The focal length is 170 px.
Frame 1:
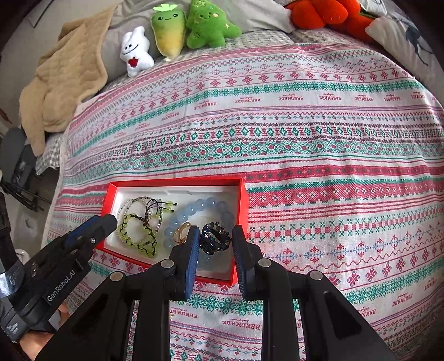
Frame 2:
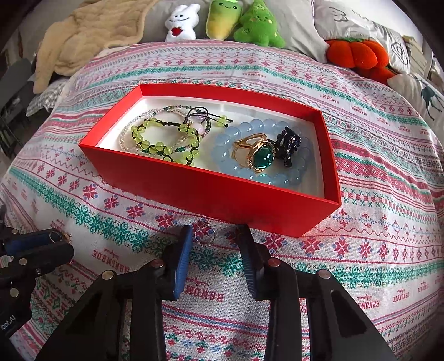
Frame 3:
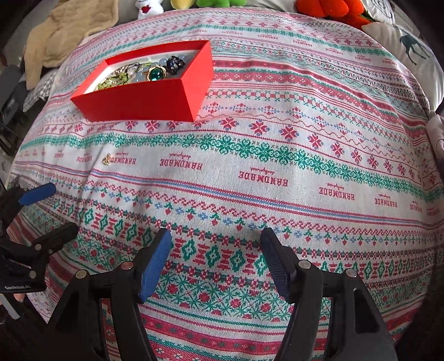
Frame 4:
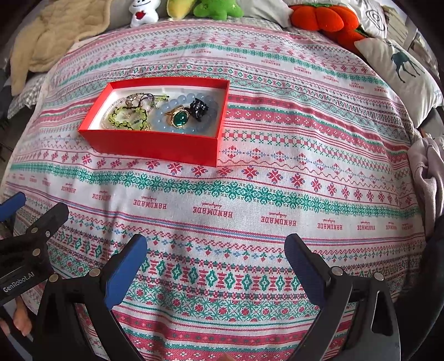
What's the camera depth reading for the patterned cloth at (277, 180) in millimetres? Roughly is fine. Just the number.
184
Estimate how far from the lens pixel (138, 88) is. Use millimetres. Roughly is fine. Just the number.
190
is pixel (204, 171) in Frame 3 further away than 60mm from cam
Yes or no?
Yes.
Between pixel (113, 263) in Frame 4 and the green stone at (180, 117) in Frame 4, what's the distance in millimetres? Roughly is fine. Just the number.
151
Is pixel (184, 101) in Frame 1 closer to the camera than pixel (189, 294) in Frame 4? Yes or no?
No.
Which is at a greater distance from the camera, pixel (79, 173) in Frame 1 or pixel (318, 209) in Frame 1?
pixel (79, 173) in Frame 1
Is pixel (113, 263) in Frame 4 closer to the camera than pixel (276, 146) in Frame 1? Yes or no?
Yes.
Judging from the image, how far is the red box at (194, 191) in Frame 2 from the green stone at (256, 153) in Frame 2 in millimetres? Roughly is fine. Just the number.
44
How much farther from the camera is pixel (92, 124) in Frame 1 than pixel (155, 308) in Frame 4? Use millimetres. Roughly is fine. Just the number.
251
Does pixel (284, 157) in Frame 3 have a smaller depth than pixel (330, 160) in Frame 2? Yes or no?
No.
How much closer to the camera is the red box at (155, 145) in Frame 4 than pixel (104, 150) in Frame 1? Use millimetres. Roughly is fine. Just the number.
133
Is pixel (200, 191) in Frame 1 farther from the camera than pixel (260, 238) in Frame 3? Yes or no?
Yes.
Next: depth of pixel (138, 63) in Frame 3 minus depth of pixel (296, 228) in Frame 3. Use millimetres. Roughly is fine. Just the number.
46
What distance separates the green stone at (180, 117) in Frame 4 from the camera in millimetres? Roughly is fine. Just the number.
168
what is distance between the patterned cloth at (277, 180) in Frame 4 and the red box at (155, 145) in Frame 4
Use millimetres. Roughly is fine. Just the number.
140
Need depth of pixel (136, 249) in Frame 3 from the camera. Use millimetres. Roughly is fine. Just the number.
119
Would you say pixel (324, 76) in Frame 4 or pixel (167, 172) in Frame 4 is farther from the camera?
pixel (324, 76) in Frame 4
